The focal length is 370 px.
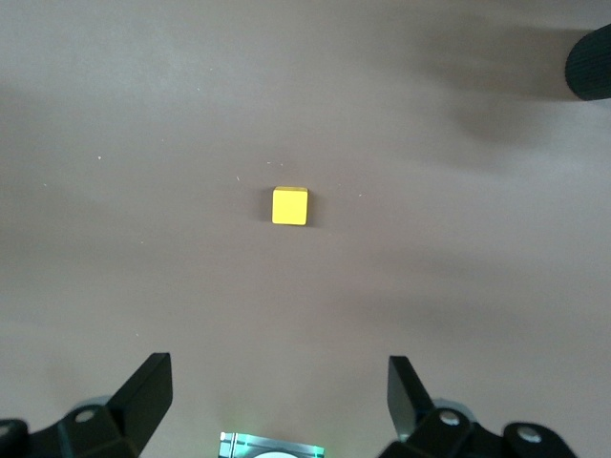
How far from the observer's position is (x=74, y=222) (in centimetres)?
60.0

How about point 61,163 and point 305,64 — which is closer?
point 305,64

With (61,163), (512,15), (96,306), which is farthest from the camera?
(96,306)

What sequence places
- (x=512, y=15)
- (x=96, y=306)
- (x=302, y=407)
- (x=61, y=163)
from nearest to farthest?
(x=512, y=15) → (x=61, y=163) → (x=96, y=306) → (x=302, y=407)

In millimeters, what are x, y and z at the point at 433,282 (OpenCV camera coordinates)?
(210, 88, 616)

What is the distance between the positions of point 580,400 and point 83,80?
0.994m

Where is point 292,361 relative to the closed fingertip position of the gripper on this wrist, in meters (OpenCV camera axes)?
(-0.016, 0.172, 0.491)

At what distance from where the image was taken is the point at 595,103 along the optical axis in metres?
0.546

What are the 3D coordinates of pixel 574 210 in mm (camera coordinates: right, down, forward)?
(425, -32, 584)

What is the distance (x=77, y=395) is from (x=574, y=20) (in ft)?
3.344

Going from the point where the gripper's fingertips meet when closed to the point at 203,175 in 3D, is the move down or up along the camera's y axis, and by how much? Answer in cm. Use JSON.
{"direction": "up", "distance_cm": 14.7}

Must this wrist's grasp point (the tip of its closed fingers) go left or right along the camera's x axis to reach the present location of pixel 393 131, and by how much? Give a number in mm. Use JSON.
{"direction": "right", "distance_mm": 141}

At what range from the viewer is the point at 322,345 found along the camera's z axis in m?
0.647

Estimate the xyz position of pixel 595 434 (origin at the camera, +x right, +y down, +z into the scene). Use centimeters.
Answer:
(53.2, 37.8, 68.0)

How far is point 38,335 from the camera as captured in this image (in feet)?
2.132

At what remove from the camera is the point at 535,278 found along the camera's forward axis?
611mm

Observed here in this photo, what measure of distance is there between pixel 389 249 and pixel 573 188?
0.988 ft

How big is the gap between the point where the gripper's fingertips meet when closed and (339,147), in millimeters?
449

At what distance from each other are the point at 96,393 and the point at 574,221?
2.895ft

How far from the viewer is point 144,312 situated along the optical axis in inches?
25.08

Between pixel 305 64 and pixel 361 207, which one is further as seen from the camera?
pixel 361 207

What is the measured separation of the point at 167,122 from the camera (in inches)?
22.10

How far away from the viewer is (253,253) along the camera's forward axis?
609mm

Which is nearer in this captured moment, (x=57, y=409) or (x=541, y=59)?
(x=541, y=59)

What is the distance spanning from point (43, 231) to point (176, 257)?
222mm

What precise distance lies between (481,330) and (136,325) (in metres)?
0.601

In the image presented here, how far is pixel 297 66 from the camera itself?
0.540 meters
